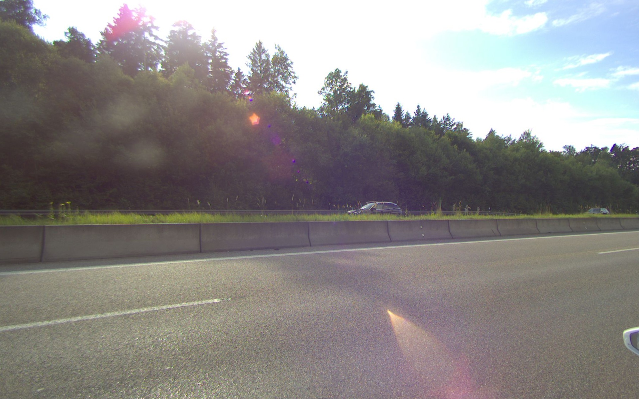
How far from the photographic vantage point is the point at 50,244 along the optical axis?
774 centimetres

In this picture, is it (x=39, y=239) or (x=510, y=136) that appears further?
(x=510, y=136)

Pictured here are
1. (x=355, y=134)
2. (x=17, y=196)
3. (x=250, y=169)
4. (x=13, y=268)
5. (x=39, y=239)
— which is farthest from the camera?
(x=355, y=134)

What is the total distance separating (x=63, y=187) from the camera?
986 inches

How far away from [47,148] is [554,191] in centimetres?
7249

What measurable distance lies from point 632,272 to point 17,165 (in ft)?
119

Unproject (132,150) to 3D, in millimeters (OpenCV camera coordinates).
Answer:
(-18599, -4849, 32201)

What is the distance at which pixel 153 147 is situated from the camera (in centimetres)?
2749

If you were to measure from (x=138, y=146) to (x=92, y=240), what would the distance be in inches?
1014

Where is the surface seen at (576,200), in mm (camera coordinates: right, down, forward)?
(50140, -158, 64495)

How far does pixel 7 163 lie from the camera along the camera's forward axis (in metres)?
24.6

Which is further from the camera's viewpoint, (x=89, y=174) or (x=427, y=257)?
(x=89, y=174)

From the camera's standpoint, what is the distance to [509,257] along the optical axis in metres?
8.91

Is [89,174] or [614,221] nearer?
[614,221]

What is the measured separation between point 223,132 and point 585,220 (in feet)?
92.4

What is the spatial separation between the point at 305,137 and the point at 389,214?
81.1 feet

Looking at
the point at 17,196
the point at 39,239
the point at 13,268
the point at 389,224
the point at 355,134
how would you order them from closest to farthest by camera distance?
the point at 13,268 → the point at 39,239 → the point at 389,224 → the point at 17,196 → the point at 355,134

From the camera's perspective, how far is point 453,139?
5050cm

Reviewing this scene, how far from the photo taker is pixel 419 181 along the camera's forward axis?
1736 inches

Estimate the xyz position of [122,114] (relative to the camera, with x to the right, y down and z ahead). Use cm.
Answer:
(-1615, -679, 2657)

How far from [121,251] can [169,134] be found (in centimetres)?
2289

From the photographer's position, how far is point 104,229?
27.4ft

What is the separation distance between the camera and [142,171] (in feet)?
94.6
